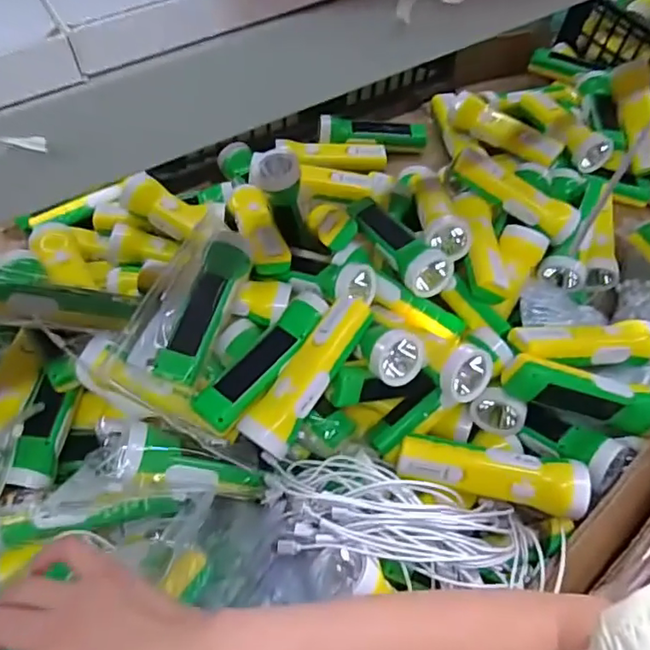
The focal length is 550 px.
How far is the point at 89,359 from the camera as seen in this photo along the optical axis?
496 millimetres

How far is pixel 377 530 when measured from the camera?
1.485 ft

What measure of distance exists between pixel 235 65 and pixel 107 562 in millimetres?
279

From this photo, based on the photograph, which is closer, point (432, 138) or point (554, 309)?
point (554, 309)

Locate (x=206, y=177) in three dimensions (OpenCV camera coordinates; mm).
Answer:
(-172, -213, 778)

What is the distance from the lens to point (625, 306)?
2.178ft

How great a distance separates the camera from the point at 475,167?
652 mm

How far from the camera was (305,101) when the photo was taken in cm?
21.4

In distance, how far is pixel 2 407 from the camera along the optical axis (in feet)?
1.756

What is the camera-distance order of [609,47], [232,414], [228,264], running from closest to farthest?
[232,414] → [228,264] → [609,47]

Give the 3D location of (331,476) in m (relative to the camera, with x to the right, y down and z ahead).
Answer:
(0.005, 0.136, 0.499)

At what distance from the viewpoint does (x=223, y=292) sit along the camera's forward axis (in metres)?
0.547

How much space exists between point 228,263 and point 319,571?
299 mm

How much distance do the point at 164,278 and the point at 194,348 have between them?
9.4cm

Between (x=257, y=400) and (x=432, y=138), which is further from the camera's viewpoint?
(x=432, y=138)

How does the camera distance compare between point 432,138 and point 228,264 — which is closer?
point 228,264

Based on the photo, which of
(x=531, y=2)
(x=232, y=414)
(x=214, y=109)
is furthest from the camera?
(x=232, y=414)

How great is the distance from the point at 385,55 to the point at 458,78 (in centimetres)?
76.9

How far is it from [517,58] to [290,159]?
0.563 meters

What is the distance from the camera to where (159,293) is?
1.803ft

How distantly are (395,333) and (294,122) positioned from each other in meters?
0.442

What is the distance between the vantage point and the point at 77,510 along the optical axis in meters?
0.484

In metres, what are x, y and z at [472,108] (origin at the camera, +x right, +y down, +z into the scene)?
(0.211, -0.311, 0.779)
